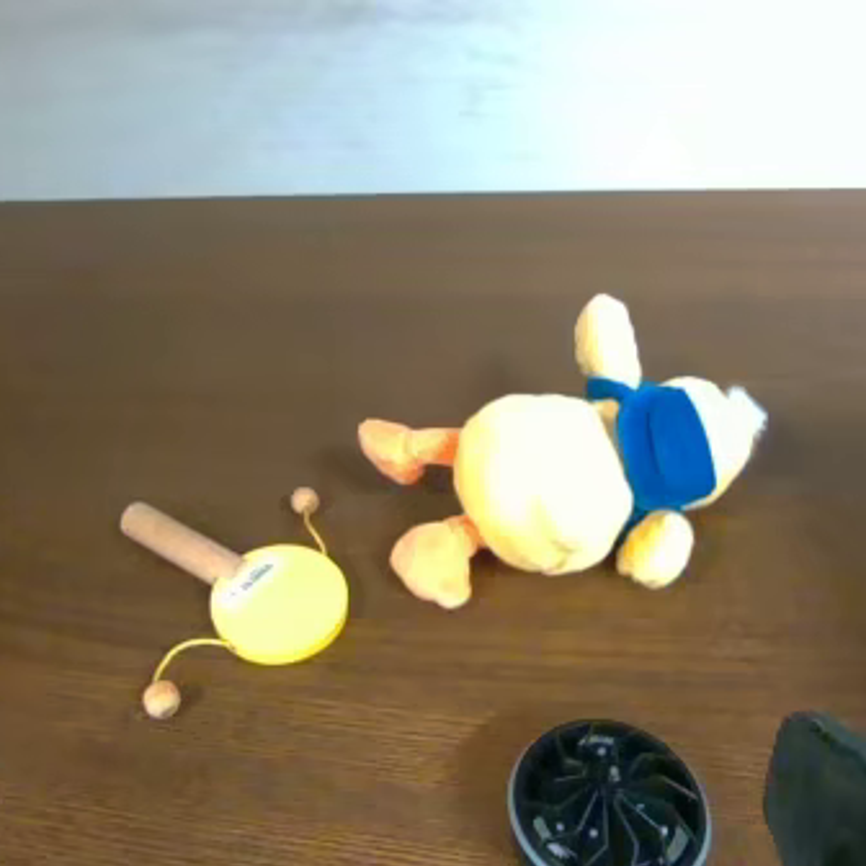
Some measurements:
- What lateral correction lines the TCP up with the rattle?
- Left: 36 mm.
- Relative to the gripper's current aim, how far over and up or down is the black ribbed wheel?
- Right: 61 mm; down: 104 mm.
- Looking at this photo, what's the depth of the black ribbed wheel?
- ~219 mm.
